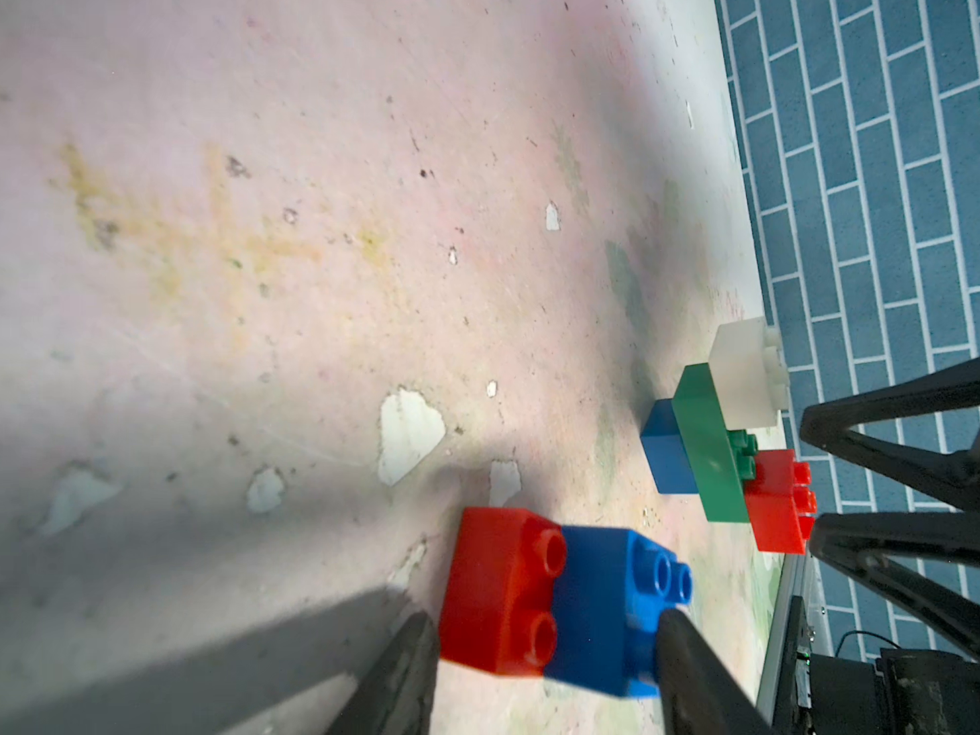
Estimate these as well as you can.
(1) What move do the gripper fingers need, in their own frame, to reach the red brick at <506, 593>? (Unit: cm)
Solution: 0.8 cm to the left, 0.8 cm up and 0.1 cm back
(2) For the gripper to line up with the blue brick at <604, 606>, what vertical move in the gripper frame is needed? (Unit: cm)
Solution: 0.4 cm up
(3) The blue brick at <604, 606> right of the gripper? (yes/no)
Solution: yes
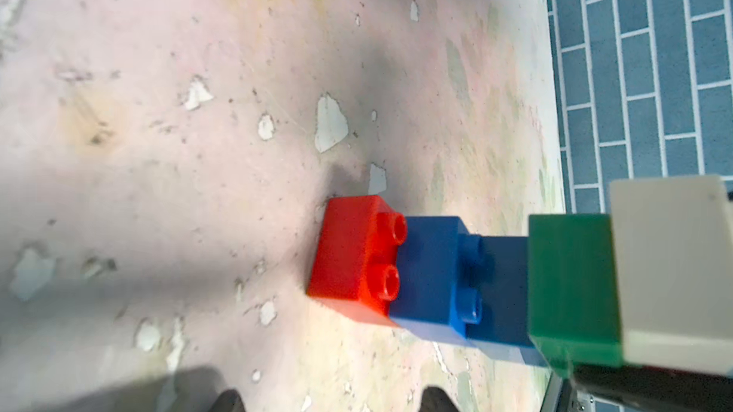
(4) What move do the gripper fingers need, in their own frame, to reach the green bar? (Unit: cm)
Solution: 5.9 cm to the right, 1.8 cm up and 1.4 cm forward
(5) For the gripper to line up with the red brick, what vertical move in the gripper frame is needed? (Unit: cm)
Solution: 1.2 cm up
